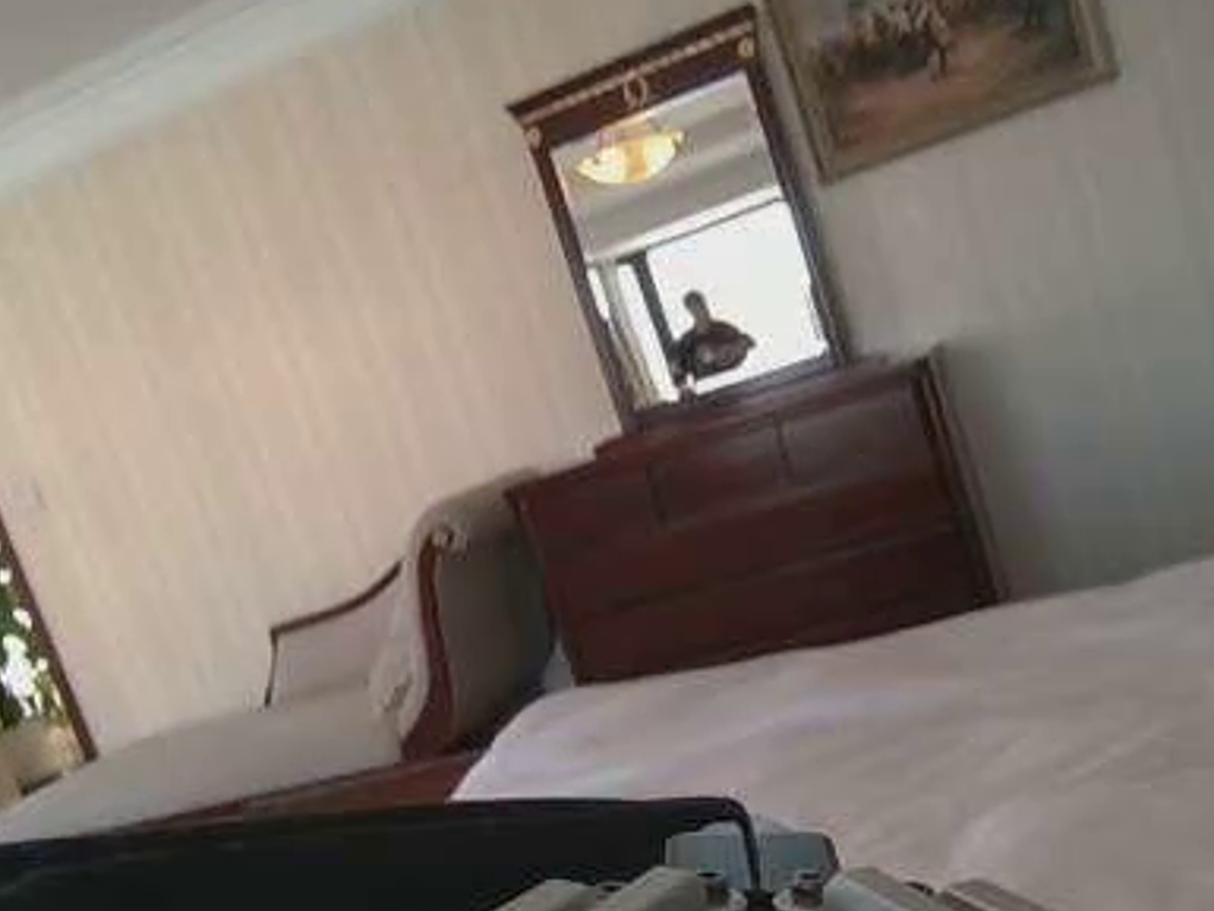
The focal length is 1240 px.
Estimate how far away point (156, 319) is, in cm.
396.8
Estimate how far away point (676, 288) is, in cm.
348.3
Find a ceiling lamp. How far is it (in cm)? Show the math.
Pixel: (638, 149)
Endpoints: (578, 171), (686, 135)
Apparent span = sqrt((686 - 578)**2 + (171 - 135)**2) = 114 px
True span ~ 31.9 cm
Depth = focal length * true span / apparent span = 1240 * 31.9 / 114 = 347.0 cm
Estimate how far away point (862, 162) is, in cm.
330.9
